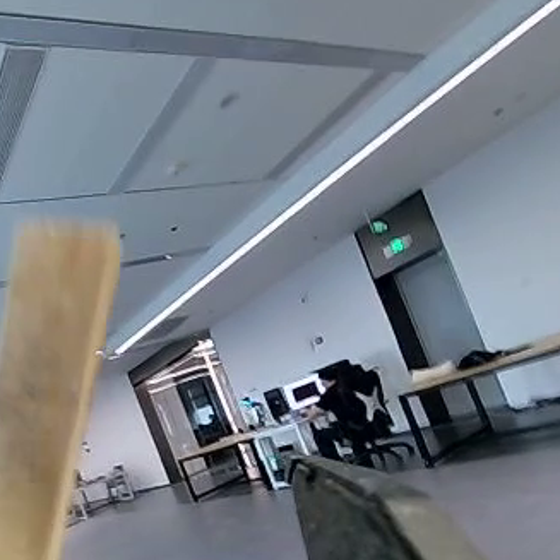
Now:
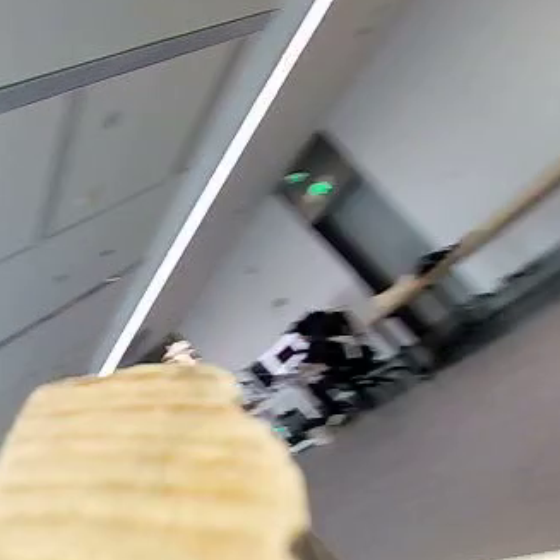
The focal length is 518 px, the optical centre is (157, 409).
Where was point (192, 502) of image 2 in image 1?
moved
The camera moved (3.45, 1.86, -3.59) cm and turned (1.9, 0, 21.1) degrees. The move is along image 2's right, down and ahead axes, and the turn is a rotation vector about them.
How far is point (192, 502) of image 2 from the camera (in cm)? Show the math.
In image 1: it moved, so can't triangulate
Depth ≈ 8.4 cm
